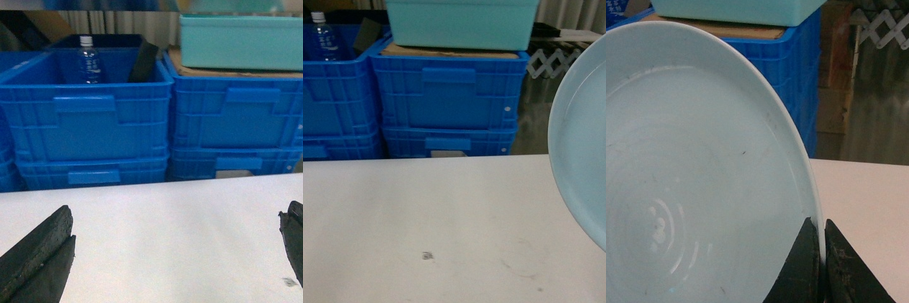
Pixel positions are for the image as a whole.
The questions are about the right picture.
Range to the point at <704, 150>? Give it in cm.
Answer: The depth is 13.1 centimeters.
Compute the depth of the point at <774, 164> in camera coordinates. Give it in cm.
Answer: It's about 11.1 centimeters away.
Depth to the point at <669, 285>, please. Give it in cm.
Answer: About 13.0 centimeters.
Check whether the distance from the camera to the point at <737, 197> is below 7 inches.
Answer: Yes
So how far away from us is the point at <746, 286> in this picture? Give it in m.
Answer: Around 0.112 meters.
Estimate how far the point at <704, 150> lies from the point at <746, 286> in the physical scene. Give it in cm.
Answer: Around 6.0 centimeters, point to point.
